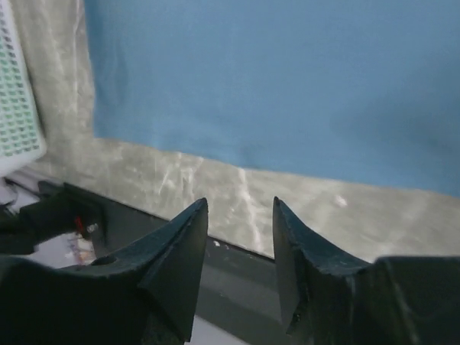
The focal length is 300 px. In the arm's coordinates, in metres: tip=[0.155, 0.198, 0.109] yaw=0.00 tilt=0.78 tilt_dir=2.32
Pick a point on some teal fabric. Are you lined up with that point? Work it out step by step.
Teal fabric: at (346, 83)
Spot straight below the gripper: (318, 158)
Error right in the image: about 0.016 m
Error up in the image: about 0.055 m
Image right, in the arm's axes = (cos(yaw), sin(yaw)) = (cos(0.00), sin(0.00)) = (1.000, 0.000)
Image up, in the arm's axes = (-sin(yaw), cos(yaw)) = (0.000, 1.000)
Move = error right * image right + error up * image up = 0.016 * (1.000, 0.000) + 0.055 * (0.000, 1.000) = (0.016, 0.055) m
New position = tip + move = (0.155, 0.198) + (0.016, 0.055) = (0.171, 0.253) m
Distance to move = sqrt(0.016^2 + 0.055^2) = 0.057 m
Lined up (within 0.02 m)? 0.057 >= 0.02, so no
